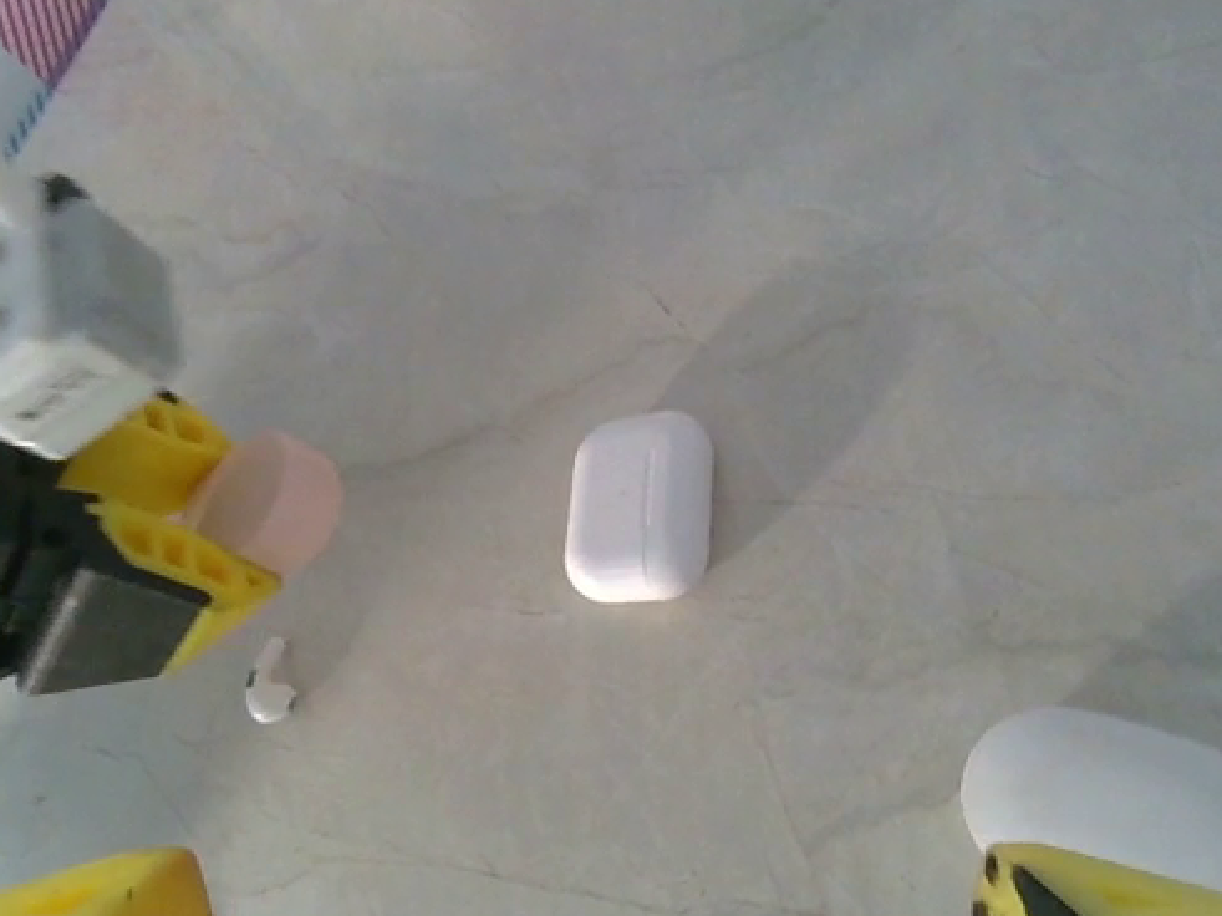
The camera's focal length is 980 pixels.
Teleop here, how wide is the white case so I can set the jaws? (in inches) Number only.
1.7
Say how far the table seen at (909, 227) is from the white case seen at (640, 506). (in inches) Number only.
4.9
